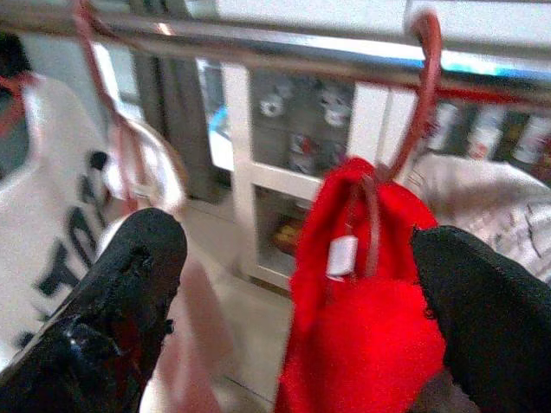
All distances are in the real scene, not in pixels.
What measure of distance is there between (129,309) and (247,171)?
0.82 meters

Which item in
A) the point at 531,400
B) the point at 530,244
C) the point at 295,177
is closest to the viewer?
the point at 531,400

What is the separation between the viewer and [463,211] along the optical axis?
232 millimetres

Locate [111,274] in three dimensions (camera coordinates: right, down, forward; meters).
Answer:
(-0.032, 0.014, 0.069)

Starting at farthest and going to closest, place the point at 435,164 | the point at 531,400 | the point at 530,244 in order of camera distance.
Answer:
the point at 435,164 > the point at 530,244 > the point at 531,400

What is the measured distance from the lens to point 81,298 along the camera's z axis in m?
0.06

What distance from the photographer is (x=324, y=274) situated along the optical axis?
0.902ft

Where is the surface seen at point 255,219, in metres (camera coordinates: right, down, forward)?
(-0.056, 0.036, 0.967)

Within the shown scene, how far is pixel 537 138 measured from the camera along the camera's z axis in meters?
0.63

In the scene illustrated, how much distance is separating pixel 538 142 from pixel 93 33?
720mm

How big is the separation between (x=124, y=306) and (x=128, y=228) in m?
0.03

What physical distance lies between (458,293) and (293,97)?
2.830 feet

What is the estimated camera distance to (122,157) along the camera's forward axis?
28.1 centimetres

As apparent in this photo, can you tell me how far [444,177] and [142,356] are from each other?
0.23 metres

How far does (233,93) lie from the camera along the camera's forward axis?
0.78 meters

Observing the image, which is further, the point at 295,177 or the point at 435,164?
the point at 295,177

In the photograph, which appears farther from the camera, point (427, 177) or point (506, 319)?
point (427, 177)

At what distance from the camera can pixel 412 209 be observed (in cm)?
23.0

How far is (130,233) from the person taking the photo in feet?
0.28

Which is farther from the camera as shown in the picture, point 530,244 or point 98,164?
point 98,164

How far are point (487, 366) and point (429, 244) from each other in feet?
0.11

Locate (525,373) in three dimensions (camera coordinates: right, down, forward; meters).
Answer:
(0.045, 0.030, 0.063)

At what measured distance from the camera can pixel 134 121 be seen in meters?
0.29
